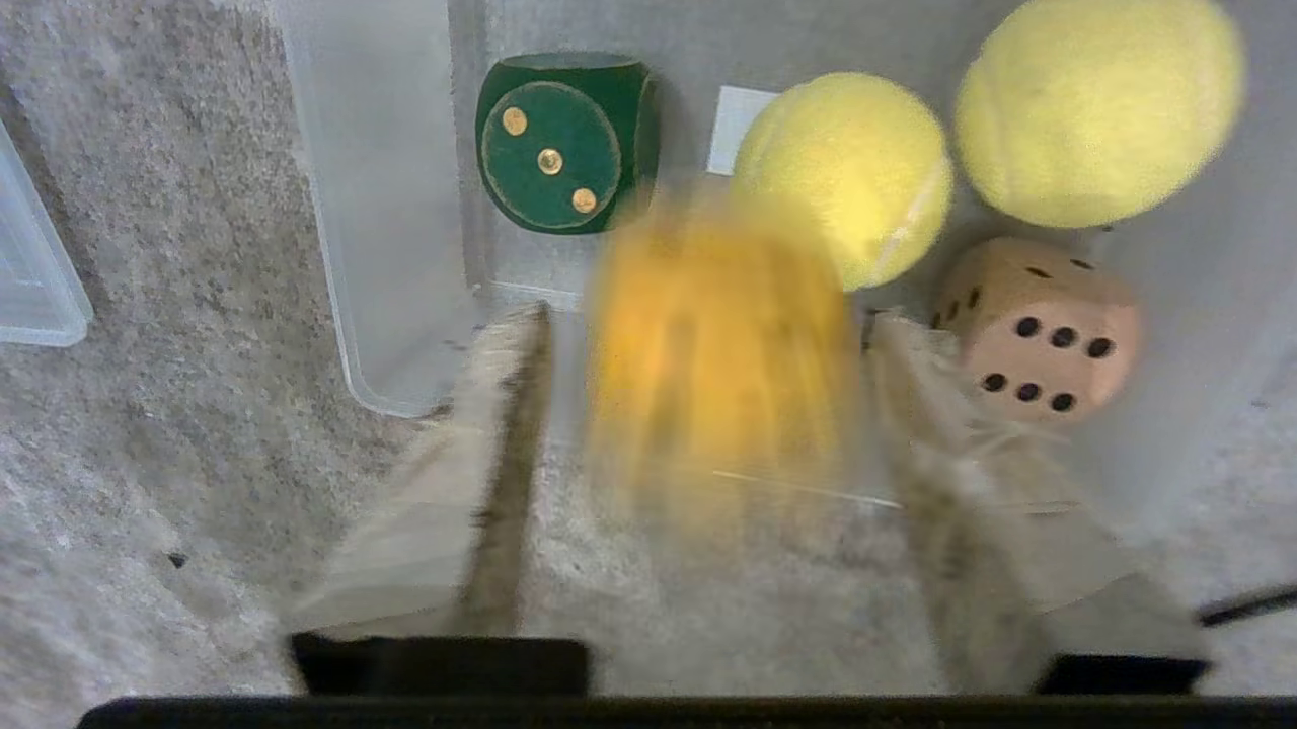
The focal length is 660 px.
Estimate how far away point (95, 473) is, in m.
0.41
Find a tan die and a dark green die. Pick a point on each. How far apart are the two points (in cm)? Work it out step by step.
Tan die: at (1034, 329), depth ≈ 19.6 cm
Dark green die: at (562, 141), depth ≈ 19.4 cm
Difference in the image plane ≈ 15.2 cm
Depth difference = 19.6 - 19.4 = 0.2 cm
Straight-line distance = √(difference in the image plane² + depth difference²) = √(15.2² + 0.2²) = 15.2 cm
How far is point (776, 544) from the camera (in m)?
0.32
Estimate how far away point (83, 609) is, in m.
0.49
